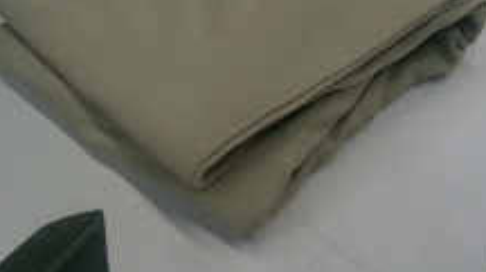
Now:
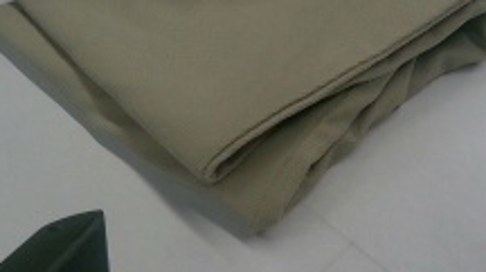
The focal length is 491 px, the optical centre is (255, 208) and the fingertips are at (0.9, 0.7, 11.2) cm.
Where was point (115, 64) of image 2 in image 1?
[106, 80]
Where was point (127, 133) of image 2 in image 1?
[118, 145]
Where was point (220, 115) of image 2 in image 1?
[207, 124]
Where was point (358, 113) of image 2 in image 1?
[336, 121]
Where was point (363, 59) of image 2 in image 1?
[338, 69]
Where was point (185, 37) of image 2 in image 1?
[173, 52]
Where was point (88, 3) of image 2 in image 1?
[79, 22]
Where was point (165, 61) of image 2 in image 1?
[154, 76]
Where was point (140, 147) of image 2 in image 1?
[131, 157]
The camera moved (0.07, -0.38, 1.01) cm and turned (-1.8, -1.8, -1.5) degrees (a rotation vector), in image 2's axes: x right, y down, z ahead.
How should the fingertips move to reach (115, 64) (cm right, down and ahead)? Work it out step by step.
Same point in image 1: (106, 80)
Lens distortion: small, but the point shifts too little to triangulate reliably
Depth: about 18.1 cm
Right of the camera = (x - centre x) * depth / focal length = (115 - 255) * 18.1 / 491 = -5.2 cm
Down from the camera = (y - centre y) * depth / focal length = (64 - 208) * 18.1 / 491 = -5.3 cm
Offset = (right, down, depth) - fingertips = (-5.2, -5.3, 18.1) - (0.9, 0.7, 11.2) = (-6.1, -6.0, 6.9) cm
Is that point where the fingertips would close? no
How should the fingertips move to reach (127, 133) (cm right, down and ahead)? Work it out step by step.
Same point in image 1: (118, 145)
Lens distortion: small
Without the rotation = (118, 145) rotated by (1.8, 1.8, 1.5) degrees = (136, 126)
Disparity in x = 136 - 127 = 9 px, too small to triangulate
Depth: about 18.2 cm
Right of the camera = (x - centre x) * depth / focal length = (127 - 255) * 18.2 / 491 = -4.7 cm
Down from the camera = (y - centre y) * depth / focal length = (133 - 208) * 18.2 / 491 = -2.8 cm
Offset = (right, down, depth) - fingertips = (-4.7, -2.8, 18.2) - (0.9, 0.7, 11.2) = (-5.6, -3.5, 7.0) cm
Is that point where the fingertips would close? no
